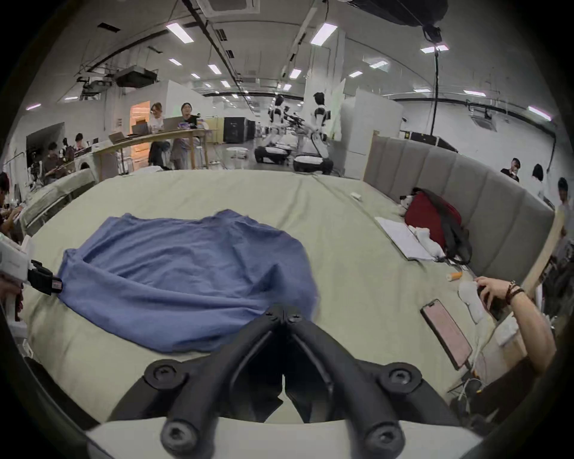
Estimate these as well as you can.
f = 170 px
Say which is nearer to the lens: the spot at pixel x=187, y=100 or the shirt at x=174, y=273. the shirt at x=174, y=273
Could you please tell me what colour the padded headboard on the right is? The padded headboard is grey.
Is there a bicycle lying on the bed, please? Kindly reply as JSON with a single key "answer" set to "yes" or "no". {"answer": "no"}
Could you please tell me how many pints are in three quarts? There are six pints in three quarts.
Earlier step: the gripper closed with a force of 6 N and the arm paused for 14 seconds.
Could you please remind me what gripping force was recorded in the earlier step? The recorded gripping force was 6 N.
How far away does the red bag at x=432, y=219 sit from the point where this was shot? 1.5 ft
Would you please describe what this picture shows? A wide-angle view over black gripper jaws shows a piece of blue fabric spread on a pale green covered bed, with a red and black bag and a phone to the right, and people and robots in a large bright room behind.
